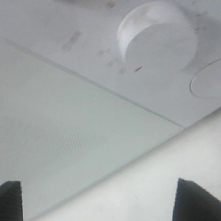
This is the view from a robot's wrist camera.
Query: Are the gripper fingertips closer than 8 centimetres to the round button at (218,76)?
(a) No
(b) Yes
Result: (a) No
